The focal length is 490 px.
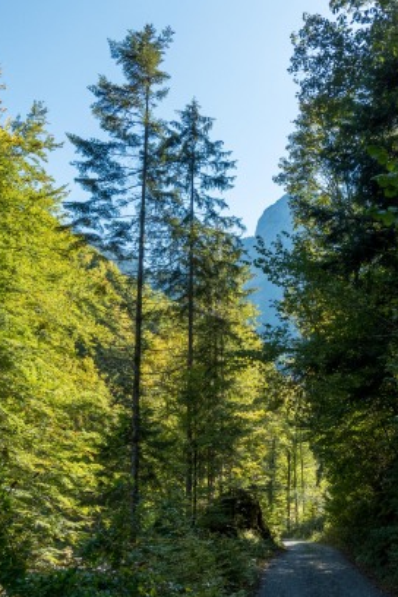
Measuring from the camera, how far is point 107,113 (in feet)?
54.2

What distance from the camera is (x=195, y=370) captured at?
53.8 feet

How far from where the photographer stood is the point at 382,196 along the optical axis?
14.1m

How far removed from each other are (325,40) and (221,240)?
8044 mm

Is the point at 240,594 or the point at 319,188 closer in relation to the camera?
the point at 240,594

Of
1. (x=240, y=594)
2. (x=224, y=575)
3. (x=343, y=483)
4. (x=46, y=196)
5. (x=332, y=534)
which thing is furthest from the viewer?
(x=332, y=534)

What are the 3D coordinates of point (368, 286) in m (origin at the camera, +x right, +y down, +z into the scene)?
(4.84, -0.35, 13.82)

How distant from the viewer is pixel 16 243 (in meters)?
12.5

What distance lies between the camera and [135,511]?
1049 cm

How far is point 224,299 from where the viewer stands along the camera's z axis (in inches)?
799

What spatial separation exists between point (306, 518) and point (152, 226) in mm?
36040

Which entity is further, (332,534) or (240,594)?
(332,534)

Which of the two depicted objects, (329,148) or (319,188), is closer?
(329,148)

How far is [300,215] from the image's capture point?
2030 centimetres

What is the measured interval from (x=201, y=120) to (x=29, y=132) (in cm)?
721

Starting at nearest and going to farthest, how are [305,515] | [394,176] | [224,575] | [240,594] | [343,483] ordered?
[394,176]
[240,594]
[224,575]
[343,483]
[305,515]

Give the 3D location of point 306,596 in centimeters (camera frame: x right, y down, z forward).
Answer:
(277, 769, 1186)

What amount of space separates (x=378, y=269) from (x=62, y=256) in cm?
1000

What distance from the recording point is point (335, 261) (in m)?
15.1

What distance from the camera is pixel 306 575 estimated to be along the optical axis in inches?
581

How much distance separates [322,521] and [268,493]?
56.4ft

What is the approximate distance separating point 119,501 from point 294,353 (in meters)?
6.77

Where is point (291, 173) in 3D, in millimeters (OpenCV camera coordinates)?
(4287, -5670, 22848)
